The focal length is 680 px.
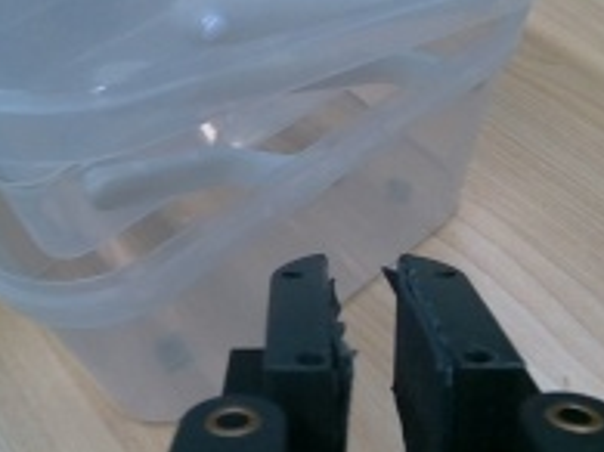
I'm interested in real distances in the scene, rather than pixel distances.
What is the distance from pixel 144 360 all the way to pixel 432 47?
0.122 meters

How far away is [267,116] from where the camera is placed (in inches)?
6.56

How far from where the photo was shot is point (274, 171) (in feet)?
0.557

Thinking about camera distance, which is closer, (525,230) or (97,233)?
(97,233)

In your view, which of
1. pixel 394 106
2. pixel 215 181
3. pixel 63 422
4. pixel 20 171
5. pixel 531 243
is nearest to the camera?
pixel 20 171

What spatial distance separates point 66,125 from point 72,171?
1.1 centimetres

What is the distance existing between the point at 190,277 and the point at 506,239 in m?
0.162

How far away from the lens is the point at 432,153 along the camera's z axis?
0.769ft

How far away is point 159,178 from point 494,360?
97 millimetres

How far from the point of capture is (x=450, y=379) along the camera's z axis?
7.6 cm

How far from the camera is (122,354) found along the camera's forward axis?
0.190 m

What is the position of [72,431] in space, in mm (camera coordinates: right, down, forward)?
(-83, 75, 240)

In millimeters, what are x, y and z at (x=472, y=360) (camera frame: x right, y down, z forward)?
(20, 16, 78)

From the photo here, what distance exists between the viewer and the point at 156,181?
0.498ft

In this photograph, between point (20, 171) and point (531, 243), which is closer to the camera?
point (20, 171)

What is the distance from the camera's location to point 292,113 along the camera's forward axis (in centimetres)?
17.0

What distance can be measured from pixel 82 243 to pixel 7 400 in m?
0.131

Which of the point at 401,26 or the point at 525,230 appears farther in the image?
the point at 525,230

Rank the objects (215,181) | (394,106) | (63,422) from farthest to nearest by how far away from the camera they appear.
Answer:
(63,422), (394,106), (215,181)

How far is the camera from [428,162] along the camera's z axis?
0.782 ft

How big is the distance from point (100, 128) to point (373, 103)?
0.272 feet

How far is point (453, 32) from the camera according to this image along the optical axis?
19.1 cm

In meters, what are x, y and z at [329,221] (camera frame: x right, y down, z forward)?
(0.009, -0.001, 0.215)
